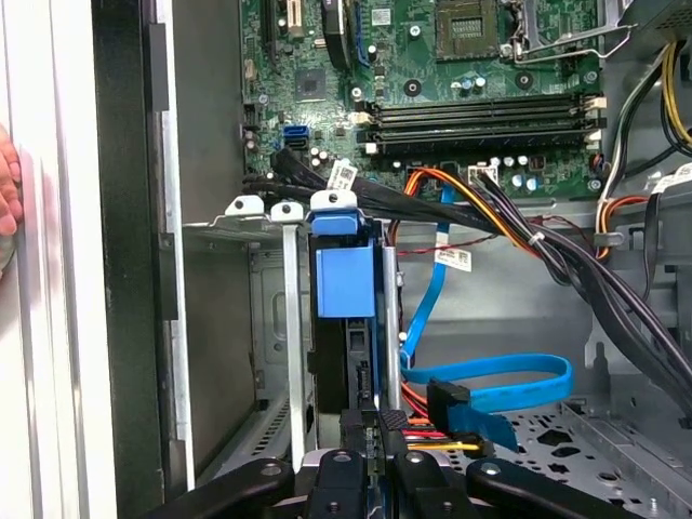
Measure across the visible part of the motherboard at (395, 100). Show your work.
Actual size: about 23.9 cm
Edges: (243, 100), (603, 100)
Size in the image = 603 - 243 = 360 px
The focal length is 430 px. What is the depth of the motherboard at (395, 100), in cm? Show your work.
Distance = focal length * actual size / size in the image = 430 * 23.9 / 360 = 28.5 cm
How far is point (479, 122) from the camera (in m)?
0.285
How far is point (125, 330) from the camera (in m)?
0.152
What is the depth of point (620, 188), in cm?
29.1
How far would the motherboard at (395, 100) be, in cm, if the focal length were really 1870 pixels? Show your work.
Distance = focal length * actual size / size in the image = 1870 * 23.9 / 360 = 124.1 cm
